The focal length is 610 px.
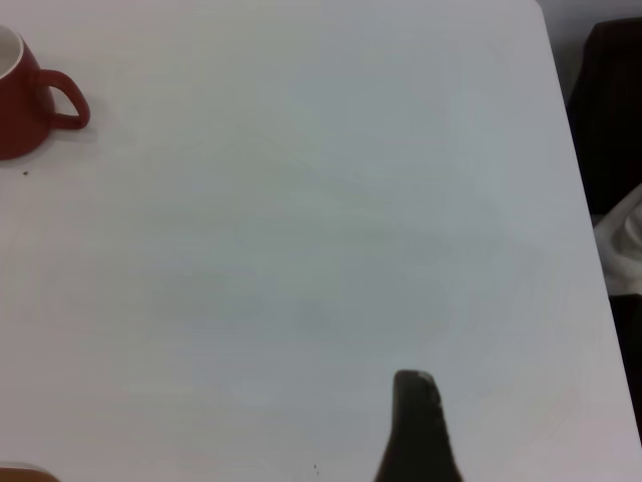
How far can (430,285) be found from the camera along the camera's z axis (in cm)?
53.7

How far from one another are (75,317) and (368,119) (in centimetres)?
33.8

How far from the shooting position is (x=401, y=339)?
1.669 feet

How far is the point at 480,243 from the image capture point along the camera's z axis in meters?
0.565

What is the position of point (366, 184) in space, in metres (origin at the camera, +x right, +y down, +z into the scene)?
(0.049, -0.060, 0.586)

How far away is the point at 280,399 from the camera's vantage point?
1.556 feet

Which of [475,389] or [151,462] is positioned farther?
[475,389]

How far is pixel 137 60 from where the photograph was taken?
2.097 ft

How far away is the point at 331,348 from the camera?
49.9 cm

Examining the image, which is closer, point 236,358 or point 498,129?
point 236,358

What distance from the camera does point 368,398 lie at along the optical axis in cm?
48.1

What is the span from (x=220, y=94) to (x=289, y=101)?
71mm

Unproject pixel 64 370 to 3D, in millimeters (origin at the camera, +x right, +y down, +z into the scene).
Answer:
(-192, 95, 471)

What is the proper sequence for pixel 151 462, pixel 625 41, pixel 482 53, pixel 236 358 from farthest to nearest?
pixel 625 41
pixel 482 53
pixel 236 358
pixel 151 462

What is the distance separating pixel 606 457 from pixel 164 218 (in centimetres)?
41.3

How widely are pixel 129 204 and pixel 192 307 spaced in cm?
11.9

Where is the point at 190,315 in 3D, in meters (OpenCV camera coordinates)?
(-0.103, 0.057, 0.502)

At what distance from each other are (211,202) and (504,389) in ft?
0.983

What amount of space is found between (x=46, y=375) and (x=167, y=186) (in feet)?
0.633

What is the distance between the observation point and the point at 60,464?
43.7cm

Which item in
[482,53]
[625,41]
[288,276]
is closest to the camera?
[288,276]

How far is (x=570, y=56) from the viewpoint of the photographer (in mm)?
980

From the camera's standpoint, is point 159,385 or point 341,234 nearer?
point 159,385
